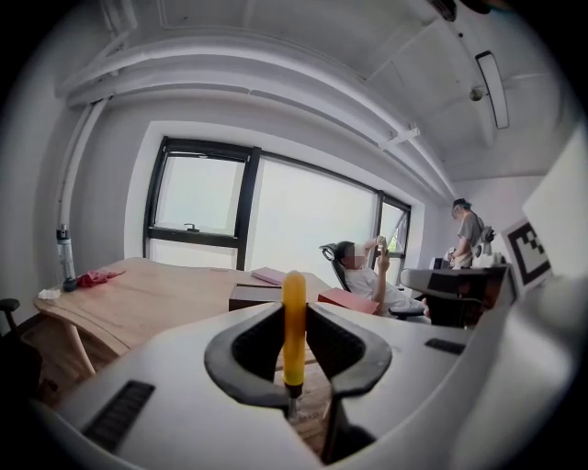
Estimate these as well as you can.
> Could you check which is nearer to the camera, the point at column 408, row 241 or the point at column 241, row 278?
point at column 241, row 278
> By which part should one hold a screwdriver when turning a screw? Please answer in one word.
Handle
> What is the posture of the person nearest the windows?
Seated and leaning back
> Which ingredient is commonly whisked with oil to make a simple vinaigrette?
Vinegar
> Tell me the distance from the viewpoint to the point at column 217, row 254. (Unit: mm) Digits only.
1187
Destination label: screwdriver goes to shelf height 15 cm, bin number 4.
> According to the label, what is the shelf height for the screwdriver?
15 cm
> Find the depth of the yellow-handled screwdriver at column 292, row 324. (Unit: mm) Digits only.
95
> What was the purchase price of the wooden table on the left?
The photo cannot show that
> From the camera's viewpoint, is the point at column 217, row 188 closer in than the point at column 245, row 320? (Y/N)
N
